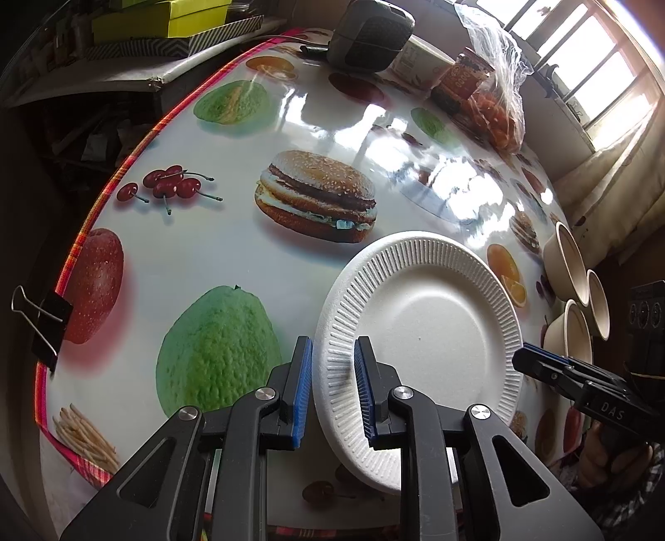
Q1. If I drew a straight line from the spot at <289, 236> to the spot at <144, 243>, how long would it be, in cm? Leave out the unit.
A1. 9.8

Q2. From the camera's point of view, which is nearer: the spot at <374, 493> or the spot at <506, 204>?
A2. spot at <374, 493>

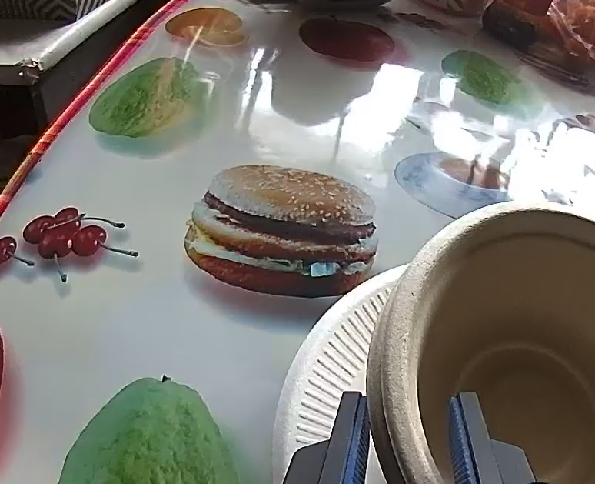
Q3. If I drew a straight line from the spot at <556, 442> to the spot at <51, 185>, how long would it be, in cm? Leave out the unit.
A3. 27.4

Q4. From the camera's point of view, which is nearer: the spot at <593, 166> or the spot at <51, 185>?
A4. spot at <51, 185>

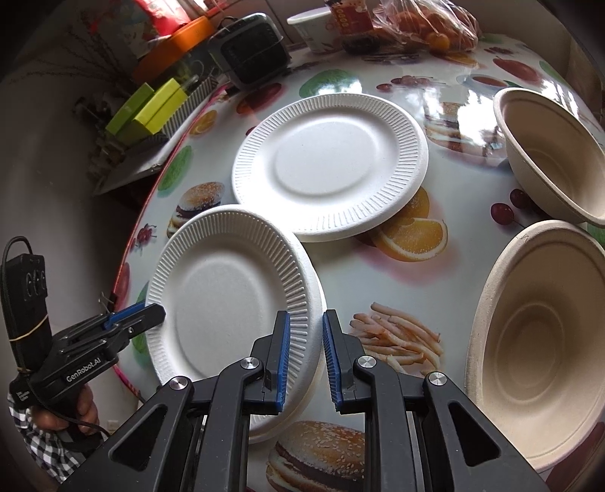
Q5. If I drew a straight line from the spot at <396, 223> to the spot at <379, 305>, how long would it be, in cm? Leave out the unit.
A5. 5.7

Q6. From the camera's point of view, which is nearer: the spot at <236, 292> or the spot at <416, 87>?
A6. spot at <236, 292>

